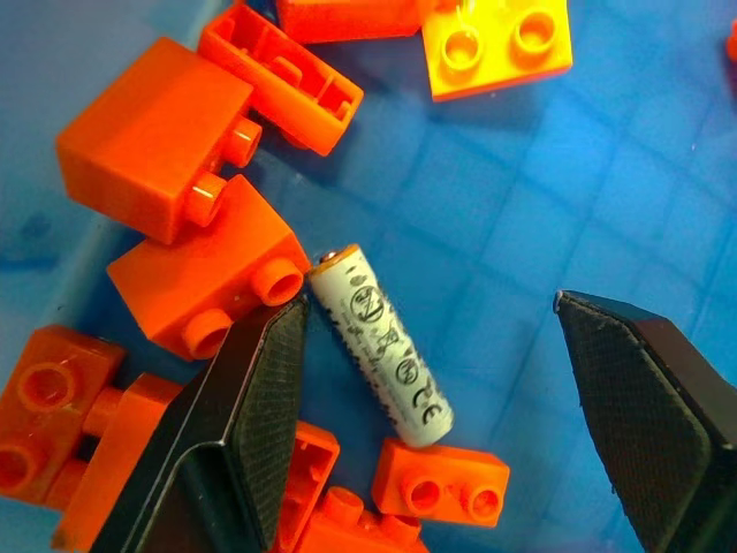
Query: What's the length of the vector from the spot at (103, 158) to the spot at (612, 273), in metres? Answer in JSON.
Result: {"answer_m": 0.131}
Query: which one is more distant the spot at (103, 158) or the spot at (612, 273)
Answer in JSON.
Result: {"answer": "spot at (612, 273)"}
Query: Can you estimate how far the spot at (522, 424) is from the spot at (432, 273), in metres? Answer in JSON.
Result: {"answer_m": 0.049}
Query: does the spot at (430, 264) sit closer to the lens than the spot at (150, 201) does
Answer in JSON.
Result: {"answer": false}
